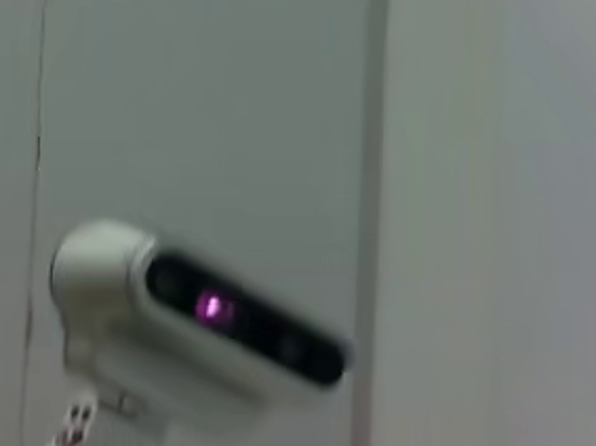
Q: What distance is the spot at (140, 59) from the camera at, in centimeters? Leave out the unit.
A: 105.1
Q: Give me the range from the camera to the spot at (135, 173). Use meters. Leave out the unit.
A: 1.052
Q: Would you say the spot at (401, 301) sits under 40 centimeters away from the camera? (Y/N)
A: N.
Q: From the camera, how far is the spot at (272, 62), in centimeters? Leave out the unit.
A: 107.2
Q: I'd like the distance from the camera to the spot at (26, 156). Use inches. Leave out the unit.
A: 40.7
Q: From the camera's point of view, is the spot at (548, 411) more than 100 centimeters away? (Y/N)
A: N.
